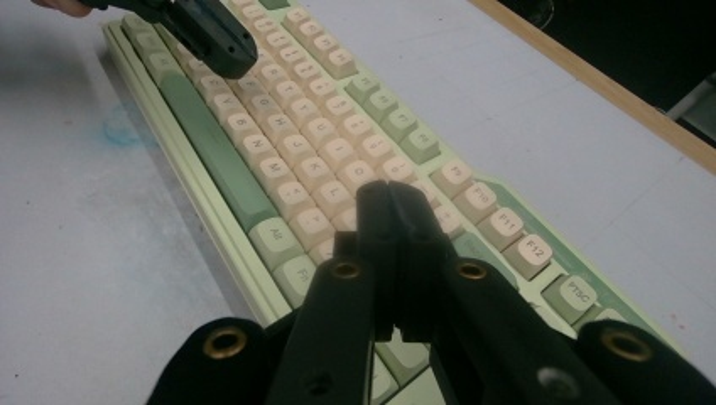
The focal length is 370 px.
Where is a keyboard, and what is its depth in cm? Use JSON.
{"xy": [277, 139], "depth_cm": 20.6}
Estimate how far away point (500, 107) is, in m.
0.321
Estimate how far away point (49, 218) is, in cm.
18.1
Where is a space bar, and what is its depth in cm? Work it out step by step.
Pixel: (242, 191)
Opposite edges: (202, 157), (229, 140)
Size in pixels = √((229 − 202)² + (157 − 140)²) = 32 px
Physical size ≈ 1.6 cm
Depth = focal length × physical size ÷ size in pixels = 370 × 1.6 ÷ 32 = 18.5 cm
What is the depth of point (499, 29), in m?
0.417
